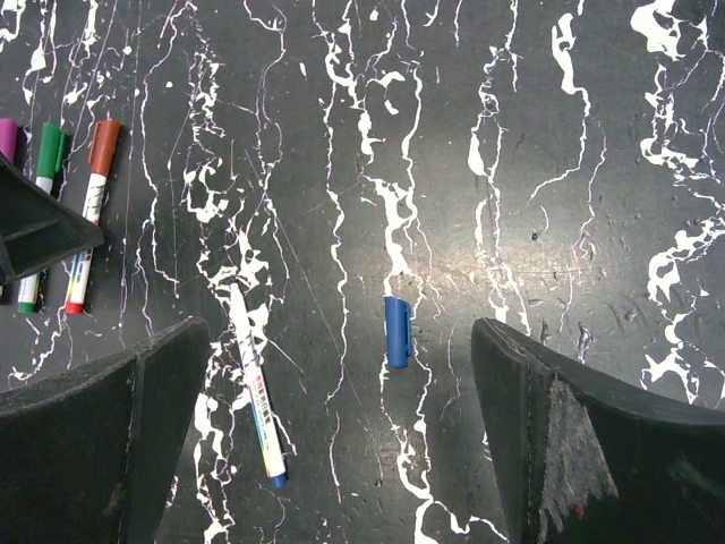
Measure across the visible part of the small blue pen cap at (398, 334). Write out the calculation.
True size ≈ 4.0 cm
Edge pixels: (397, 298), (400, 367)
Size in the image = √((400 − 397)² + (367 − 298)²) = 69 px
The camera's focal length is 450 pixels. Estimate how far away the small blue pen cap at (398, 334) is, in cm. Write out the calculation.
Distance from the camera = focal length × true size ÷ size in the image = 450 × 4.0 ÷ 69 = 26.1 cm
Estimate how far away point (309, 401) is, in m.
0.277
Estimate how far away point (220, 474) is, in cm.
28.3
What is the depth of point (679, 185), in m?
0.250
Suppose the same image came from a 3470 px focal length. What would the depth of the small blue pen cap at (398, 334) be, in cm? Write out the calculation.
Distance from the camera = focal length × true size ÷ size in the image = 3470 × 4.0 ÷ 69 = 201.2 cm
